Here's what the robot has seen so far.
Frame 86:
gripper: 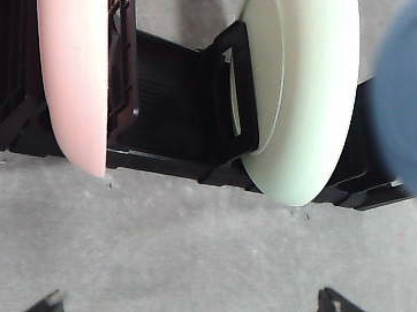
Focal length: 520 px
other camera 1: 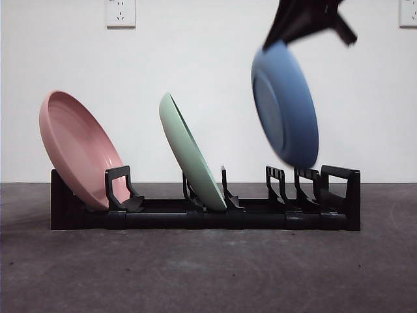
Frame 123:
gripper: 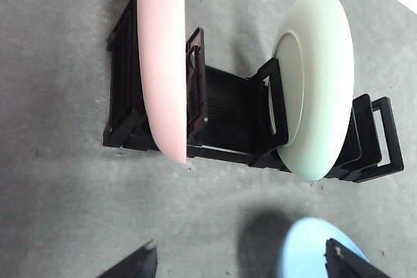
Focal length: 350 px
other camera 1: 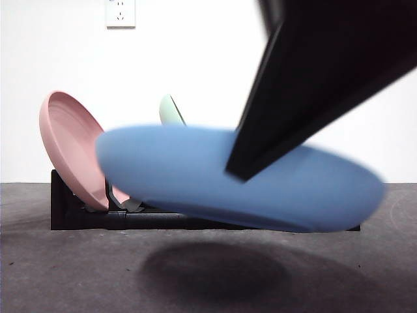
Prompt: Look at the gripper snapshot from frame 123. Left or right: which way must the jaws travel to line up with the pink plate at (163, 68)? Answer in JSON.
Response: {"answer": "left"}

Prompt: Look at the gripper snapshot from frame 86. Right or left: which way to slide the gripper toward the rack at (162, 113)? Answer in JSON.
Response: {"answer": "left"}

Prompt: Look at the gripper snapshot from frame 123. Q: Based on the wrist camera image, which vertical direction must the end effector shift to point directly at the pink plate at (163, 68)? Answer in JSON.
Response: {"answer": "up"}

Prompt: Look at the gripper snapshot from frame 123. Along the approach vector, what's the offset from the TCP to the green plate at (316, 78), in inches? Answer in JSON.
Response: {"answer_in": 8.1}

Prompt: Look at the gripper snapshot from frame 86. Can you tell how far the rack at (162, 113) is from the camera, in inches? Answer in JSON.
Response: {"answer_in": 16.6}

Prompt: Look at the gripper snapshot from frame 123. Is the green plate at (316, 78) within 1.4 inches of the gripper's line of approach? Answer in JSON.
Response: {"answer": false}

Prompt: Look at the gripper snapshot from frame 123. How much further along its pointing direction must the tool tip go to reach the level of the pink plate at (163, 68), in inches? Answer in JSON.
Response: {"answer_in": 4.7}

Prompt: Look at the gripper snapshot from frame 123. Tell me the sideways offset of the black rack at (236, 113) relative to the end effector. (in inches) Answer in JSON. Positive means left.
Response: {"left_in": 0.3}

